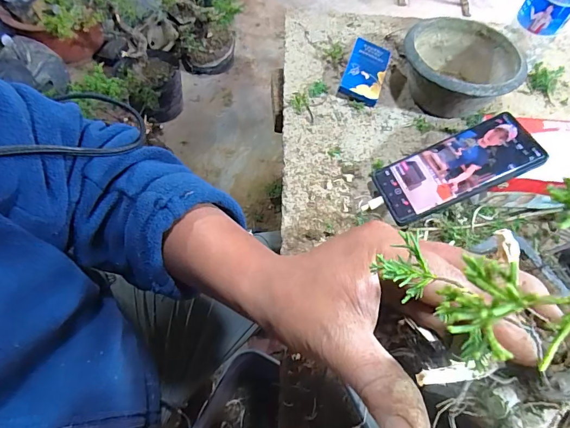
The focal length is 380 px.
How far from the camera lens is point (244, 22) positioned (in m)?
1.590

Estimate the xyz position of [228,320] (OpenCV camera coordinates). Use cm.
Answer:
(-8.0, 15.1, 53.8)

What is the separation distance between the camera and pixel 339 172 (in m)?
0.473

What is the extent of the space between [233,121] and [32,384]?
120.2 cm

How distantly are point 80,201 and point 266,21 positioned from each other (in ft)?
5.180

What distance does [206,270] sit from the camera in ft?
0.815

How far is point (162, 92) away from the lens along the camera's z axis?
1.164 meters

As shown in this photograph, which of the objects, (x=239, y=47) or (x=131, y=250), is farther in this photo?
(x=239, y=47)

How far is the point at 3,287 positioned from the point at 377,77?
49.2 cm

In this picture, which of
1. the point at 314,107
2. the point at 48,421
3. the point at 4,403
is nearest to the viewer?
the point at 4,403

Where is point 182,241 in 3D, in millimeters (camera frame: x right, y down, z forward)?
(-72, 20, 267)

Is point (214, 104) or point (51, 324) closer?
point (51, 324)

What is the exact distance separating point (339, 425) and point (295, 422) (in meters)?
0.039

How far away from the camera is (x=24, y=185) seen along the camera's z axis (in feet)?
0.835

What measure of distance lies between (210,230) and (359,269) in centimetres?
11.7

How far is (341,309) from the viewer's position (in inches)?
7.37

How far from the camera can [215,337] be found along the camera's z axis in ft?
1.738

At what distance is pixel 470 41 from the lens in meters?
0.539

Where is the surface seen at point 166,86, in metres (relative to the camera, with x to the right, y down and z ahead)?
(-0.386, -0.414, 1.237)

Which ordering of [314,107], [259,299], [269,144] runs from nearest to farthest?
[259,299], [314,107], [269,144]

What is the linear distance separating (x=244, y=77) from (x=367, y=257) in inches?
55.89

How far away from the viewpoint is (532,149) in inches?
15.69
